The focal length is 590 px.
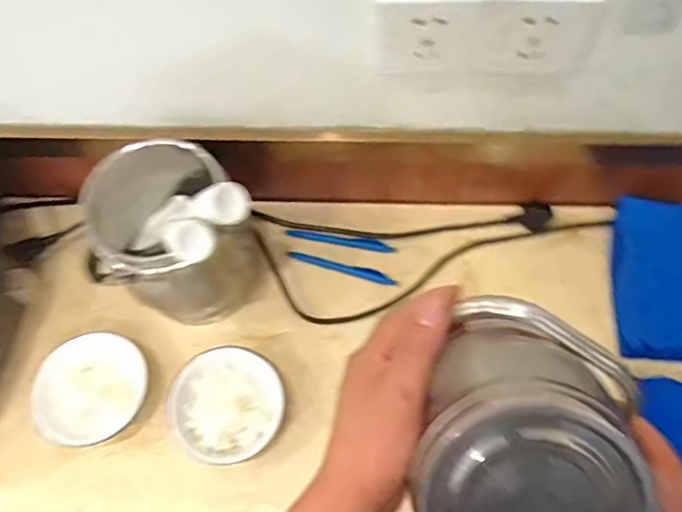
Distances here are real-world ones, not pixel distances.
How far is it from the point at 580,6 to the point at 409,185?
0.288 meters

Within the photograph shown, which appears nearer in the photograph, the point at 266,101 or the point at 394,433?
the point at 394,433

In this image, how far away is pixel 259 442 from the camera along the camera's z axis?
0.590 meters

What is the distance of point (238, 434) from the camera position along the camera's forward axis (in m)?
0.604

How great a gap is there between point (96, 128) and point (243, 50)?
17.7 centimetres

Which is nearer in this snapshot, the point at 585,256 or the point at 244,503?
the point at 244,503

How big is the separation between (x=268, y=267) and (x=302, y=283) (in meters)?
0.044

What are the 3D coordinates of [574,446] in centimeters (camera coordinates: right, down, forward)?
(12.8, 10.5, 32.3)

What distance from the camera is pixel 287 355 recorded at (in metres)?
0.663

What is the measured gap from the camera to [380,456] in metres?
0.344

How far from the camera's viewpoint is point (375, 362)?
1.277ft

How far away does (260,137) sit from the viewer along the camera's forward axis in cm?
61.0

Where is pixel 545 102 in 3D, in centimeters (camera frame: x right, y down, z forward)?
(20.0, -15.0, 57.5)

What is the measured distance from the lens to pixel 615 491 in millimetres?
320

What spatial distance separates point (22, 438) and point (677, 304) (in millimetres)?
729

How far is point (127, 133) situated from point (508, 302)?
42.2 cm

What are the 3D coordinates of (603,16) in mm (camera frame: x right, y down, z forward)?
(207, -189, 463)

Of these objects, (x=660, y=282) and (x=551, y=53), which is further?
(x=660, y=282)

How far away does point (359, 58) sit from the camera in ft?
1.725

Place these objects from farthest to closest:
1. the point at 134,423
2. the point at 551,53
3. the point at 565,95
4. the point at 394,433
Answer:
1. the point at 134,423
2. the point at 565,95
3. the point at 551,53
4. the point at 394,433

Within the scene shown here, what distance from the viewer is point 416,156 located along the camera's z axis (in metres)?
0.673

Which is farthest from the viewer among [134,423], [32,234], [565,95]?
[32,234]

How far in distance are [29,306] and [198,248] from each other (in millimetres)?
292
